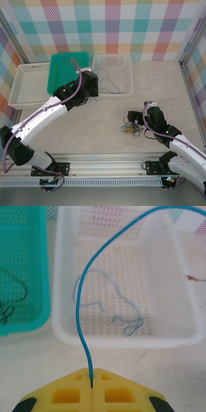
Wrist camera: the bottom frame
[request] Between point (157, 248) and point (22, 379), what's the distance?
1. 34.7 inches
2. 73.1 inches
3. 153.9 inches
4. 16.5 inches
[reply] 4. 16.5 inches
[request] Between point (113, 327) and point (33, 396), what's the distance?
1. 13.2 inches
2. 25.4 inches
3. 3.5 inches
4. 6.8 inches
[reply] 1. 13.2 inches
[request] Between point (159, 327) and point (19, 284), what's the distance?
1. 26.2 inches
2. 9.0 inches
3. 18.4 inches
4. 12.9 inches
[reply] 4. 12.9 inches
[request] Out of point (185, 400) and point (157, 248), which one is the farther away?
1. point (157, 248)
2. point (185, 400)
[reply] 1. point (157, 248)
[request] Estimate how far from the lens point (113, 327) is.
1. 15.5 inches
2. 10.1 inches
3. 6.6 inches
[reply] 1. 15.5 inches
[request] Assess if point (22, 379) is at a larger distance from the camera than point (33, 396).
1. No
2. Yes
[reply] 2. Yes
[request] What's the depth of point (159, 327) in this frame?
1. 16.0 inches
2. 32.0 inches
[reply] 1. 16.0 inches
